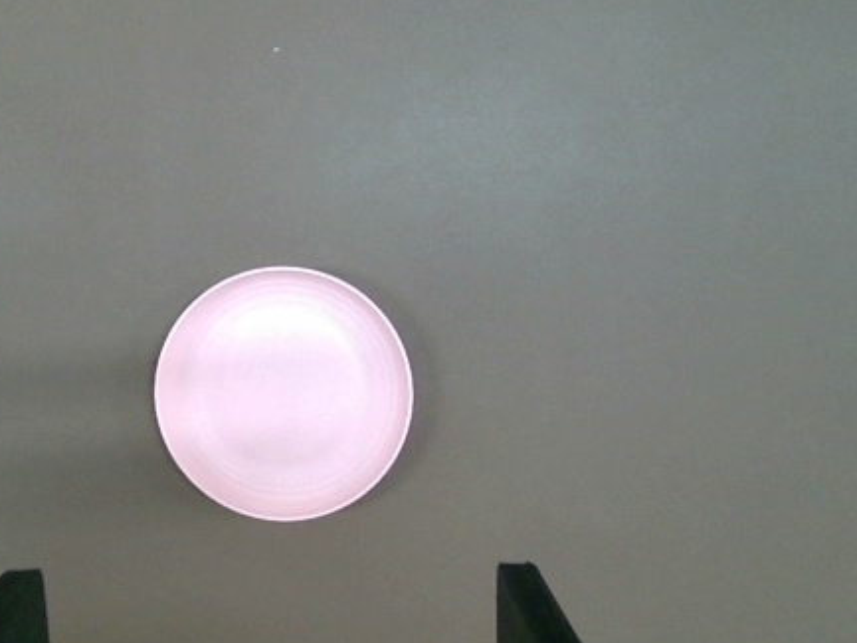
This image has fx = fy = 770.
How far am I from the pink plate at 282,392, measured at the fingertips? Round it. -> 43 centimeters.
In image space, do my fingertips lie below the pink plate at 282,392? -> Yes.
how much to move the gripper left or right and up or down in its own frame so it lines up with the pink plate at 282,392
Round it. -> Left by 2 centimeters / down by 6 centimeters.
